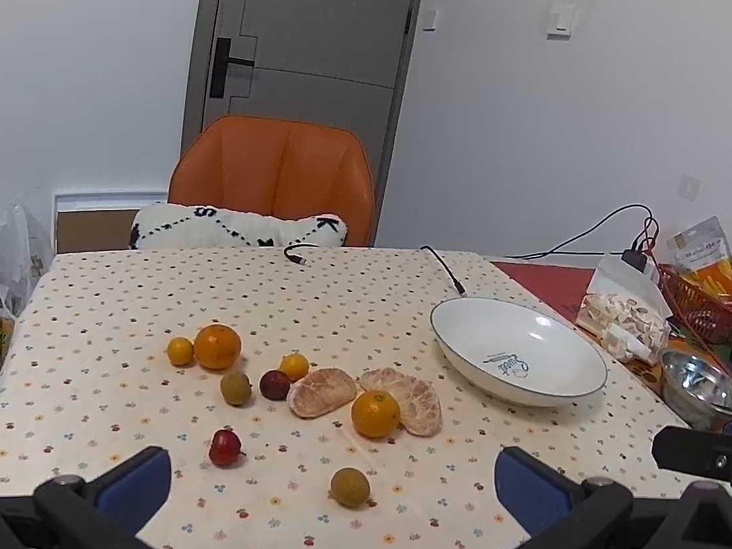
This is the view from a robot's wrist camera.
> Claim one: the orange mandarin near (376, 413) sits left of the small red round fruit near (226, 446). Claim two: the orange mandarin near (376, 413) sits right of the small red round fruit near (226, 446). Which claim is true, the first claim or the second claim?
The second claim
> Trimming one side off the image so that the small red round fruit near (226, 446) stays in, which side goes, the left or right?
Right
